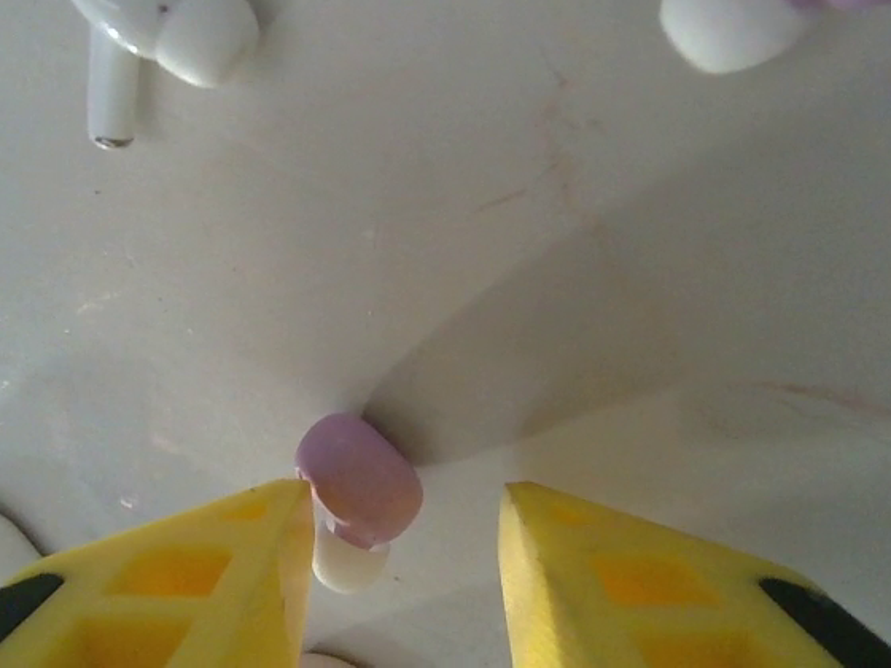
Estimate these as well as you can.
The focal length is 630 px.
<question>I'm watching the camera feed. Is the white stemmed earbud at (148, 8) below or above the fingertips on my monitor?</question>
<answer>above</answer>
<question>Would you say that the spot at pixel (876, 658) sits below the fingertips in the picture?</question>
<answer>yes</answer>
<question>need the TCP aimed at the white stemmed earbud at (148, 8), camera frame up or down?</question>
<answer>up</answer>
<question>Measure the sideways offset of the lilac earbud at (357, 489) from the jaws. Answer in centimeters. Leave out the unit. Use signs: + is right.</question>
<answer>-0.7</answer>
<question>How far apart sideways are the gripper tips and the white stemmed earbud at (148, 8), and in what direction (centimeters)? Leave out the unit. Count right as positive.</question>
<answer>-2.9</answer>
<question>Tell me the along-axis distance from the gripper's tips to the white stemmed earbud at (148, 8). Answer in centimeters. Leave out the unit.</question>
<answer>0.5</answer>
